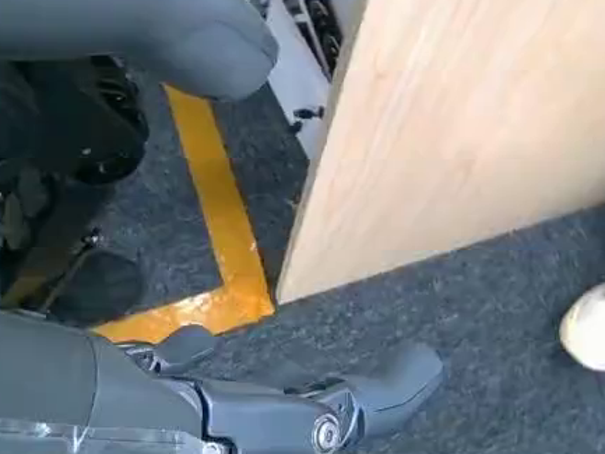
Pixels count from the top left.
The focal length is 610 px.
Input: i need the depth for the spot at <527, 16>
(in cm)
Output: 43.6 centimetres from the camera.
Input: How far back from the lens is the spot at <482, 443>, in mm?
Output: Roughly 814 millimetres.
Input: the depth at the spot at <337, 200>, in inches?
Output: I'd say 23.5 inches.
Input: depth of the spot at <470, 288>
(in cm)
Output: 89.8 centimetres, roughly.
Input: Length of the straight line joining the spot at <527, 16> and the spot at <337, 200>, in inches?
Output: Roughly 9.5 inches.
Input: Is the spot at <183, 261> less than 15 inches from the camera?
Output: nope
